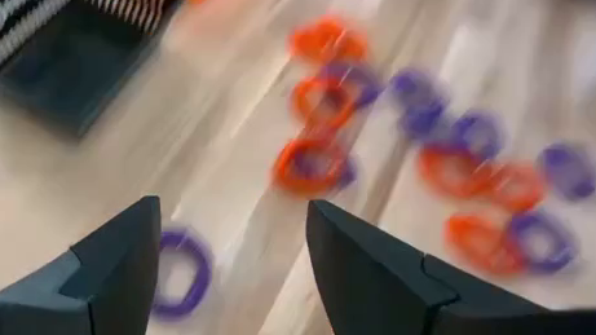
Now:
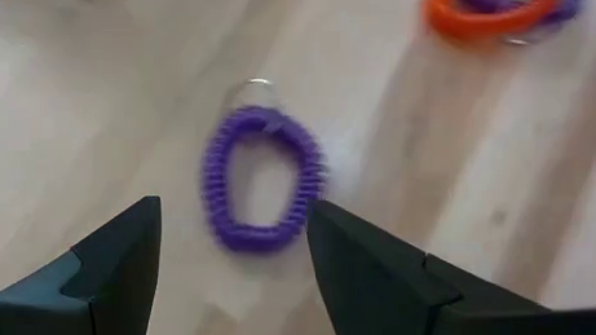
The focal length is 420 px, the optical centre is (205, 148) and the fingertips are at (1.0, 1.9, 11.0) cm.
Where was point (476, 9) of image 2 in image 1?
[302, 173]
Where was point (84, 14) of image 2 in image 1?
[71, 162]
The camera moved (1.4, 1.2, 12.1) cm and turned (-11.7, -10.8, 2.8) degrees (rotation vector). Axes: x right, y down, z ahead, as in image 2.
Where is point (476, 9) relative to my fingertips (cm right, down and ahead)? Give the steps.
Same point in image 1: (302, 173)
Lens distortion: small
With the camera's turn undone = (302, 173) rotated by (11.7, 10.8, -2.8) degrees = (391, 78)
Parallax in x = 391 - 476 = -85 px
Pixels from centre = 391 - 205 = 186 px
Depth = (focal length × move right - pixels from centre × move ahead) / parallax = (420 × 1.4 - 186 × 12.1) / (-85) = (588 - 2250.6) / (-85) = -1662.6 / (-85) = 19.6 cm
Right of the camera ≈ 12.9 cm
Down from the camera ≈ -6.5 cm
Offset = (right, down, depth) - fingertips = (12.9, -6.5, 19.6) - (1.0, 1.9, 11.0) = (11.9, -8.4, 8.6) cm
Between the fingers? no
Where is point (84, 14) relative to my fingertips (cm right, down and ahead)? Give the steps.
Same point in image 1: (71, 162)
Lens distortion: small
With the camera's turn undone = (71, 162) rotated by (11.7, 10.8, -2.8) degrees = (152, 81)
Parallax in x = 152 - 84 = 68 px
Pixels from centre = 152 - 205 = -53 px
Depth = (focal length × move right - pixels from centre × move ahead) / parallax = (420 × 1.4 - (-53) × 12.1) / 68 = (588 - (-641.3)) / 68 = 1229.3 / 68 = 18.1 cm
Right of the camera = (x - centre x) × depth / focal length = (84 - 205) × 18.1 / 420 = -5.2 cm
Down from the camera = (y - centre y) × depth / focal length = (14 - 148) × 18.1 / 420 = -5.8 cm
Offset = (right, down, depth) - fingertips = (-5.2, -5.8, 18.1) - (1.0, 1.9, 11.0) = (-6.2, -7.7, 7.1) cm
Between the fingers? no
